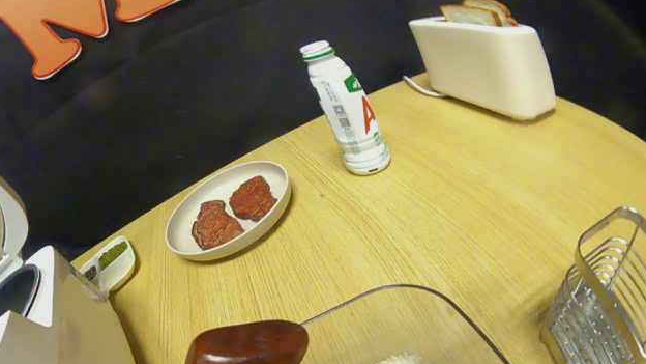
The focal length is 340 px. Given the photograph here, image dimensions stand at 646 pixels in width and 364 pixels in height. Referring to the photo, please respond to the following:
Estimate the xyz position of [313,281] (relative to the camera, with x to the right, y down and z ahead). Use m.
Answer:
(-0.007, 0.110, 0.316)

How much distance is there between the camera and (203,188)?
535 millimetres

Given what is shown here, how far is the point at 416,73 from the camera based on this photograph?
736 millimetres

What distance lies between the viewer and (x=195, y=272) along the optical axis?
0.390 m

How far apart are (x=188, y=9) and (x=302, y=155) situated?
1.249ft

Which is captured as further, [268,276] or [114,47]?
[114,47]

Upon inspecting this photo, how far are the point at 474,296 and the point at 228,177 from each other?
43.0cm

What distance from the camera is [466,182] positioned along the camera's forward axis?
369mm

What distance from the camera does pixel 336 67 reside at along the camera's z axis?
367 mm

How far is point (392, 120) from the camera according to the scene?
559 mm

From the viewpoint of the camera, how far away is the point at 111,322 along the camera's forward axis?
268 mm

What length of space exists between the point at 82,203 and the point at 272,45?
0.566 metres

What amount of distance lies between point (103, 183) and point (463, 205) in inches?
26.22

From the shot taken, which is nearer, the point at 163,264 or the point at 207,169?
the point at 163,264

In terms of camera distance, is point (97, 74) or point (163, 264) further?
point (97, 74)

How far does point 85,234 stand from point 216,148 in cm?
39.8

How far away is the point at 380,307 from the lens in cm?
26.0

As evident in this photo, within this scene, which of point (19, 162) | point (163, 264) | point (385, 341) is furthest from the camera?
point (19, 162)

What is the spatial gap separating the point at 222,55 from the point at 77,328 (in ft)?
1.885

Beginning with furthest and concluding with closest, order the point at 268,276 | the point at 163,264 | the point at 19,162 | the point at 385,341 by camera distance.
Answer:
the point at 19,162 → the point at 163,264 → the point at 268,276 → the point at 385,341

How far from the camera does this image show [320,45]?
0.360 meters

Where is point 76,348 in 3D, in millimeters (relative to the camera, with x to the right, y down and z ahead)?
(-178, 136, 164)

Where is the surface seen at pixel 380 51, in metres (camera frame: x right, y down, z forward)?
(0.149, -0.332, 0.688)
